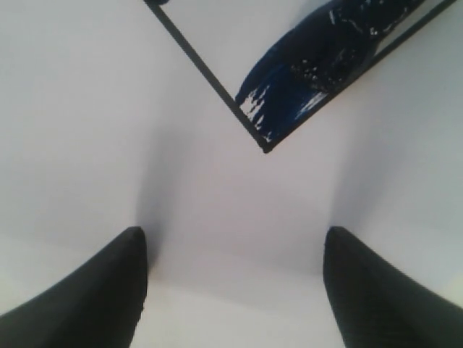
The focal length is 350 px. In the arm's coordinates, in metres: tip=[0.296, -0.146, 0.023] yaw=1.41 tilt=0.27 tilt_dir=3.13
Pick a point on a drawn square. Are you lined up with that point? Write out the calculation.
Drawn square: pixel (311, 72)
Where the gripper would land: (235, 242)
Gap right in the picture: about 0.025 m
Gap up in the picture: about 0.060 m
Picture right, in the arm's axes = (cos(yaw), sin(yaw)) = (cos(1.41), sin(1.41)) = (0.160, 0.987)
Picture up, in the arm's axes = (-sin(yaw), cos(yaw)) = (-0.987, 0.160)
Move = gap right * picture right + gap up * picture up = 0.025 * (0.160, 0.987) + 0.060 * (-0.987, 0.160) = (-0.055, 0.034) m
Goal = tip + move = (0.296, -0.146) + (-0.055, 0.034) = (0.241, -0.112) m
Distance to move = sqrt((-0.055)^2 + 0.034^2) = 0.065 m
Lined up (within 0.02 m)? 0.065 >= 0.02, so no
